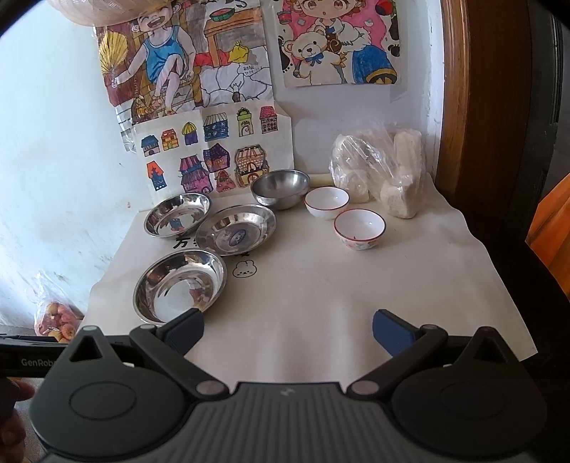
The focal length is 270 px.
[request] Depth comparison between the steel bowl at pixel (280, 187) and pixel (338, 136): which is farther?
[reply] The steel bowl at pixel (280, 187).
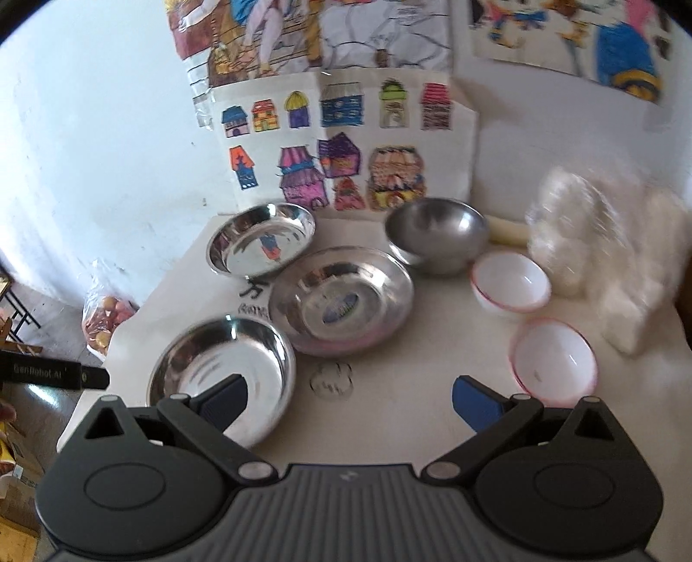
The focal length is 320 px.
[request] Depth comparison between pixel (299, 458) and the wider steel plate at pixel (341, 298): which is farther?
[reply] The wider steel plate at pixel (341, 298).
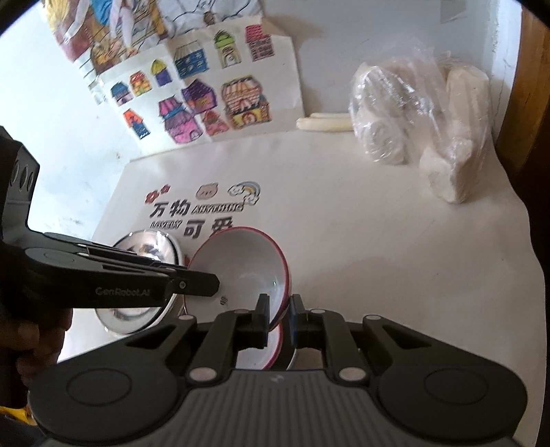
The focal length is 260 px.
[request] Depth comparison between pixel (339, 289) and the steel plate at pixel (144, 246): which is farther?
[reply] The steel plate at pixel (144, 246).
